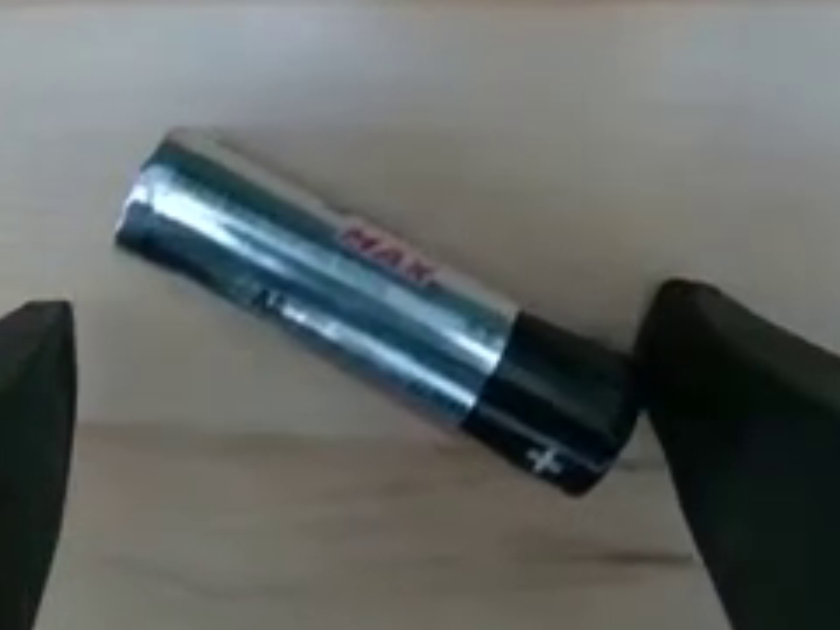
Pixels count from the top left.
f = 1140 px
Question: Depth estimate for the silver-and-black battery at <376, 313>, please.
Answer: Around 10.0 centimeters.

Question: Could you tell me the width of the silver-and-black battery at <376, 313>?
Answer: roughly 1.3 centimeters

